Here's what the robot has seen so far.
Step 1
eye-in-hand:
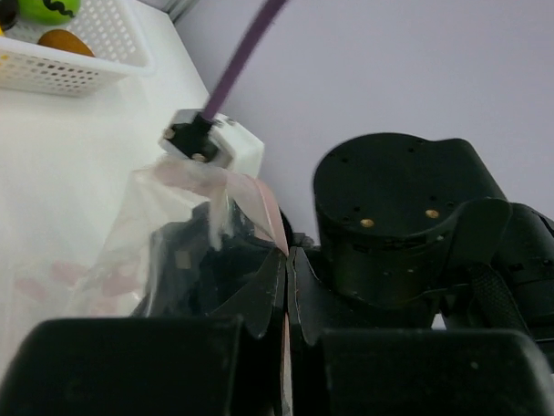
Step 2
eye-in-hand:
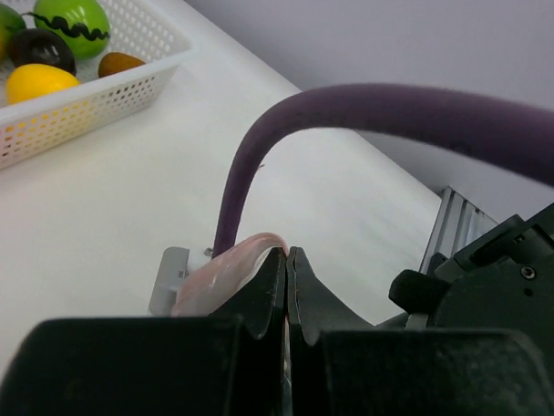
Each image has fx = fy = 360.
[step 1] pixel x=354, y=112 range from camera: 63.6 centimetres
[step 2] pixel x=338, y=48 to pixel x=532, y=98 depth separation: 10.9 centimetres
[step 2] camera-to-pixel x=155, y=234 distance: 38.3 centimetres
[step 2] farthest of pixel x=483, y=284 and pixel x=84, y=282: Pixel x=84, y=282
